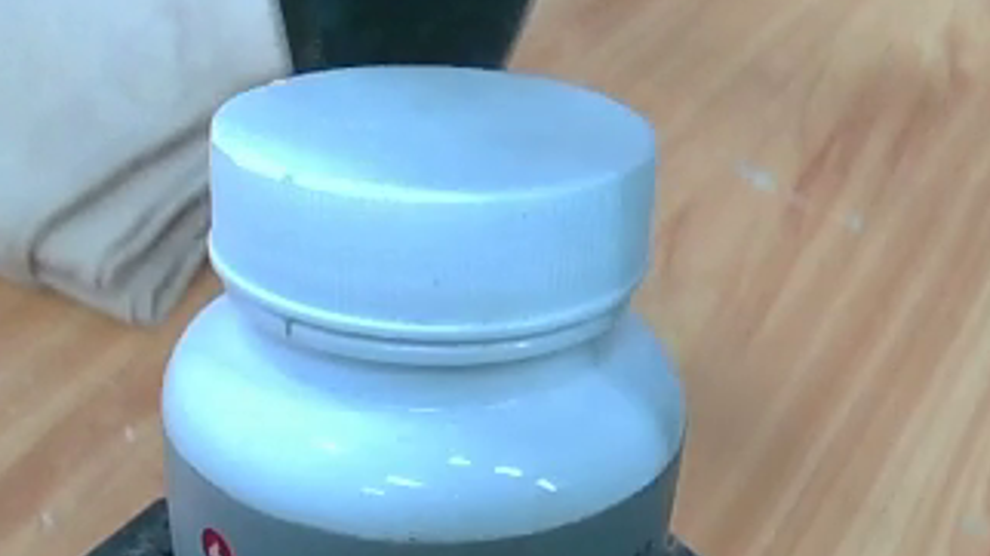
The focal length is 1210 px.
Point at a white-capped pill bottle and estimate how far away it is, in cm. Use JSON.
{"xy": [425, 403], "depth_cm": 9.5}
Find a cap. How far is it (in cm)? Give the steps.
Pixel: (392, 201)
Edge pixels: (213, 205), (650, 205)
Apparent size = 650 - 213 = 437 px
Physical size ≈ 3.5 cm
Depth = focal length * physical size / apparent size = 1210 * 3.5 / 437 = 9.7 cm
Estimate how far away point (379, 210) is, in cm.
8.9
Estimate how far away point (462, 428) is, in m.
0.096
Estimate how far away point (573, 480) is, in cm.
9.7
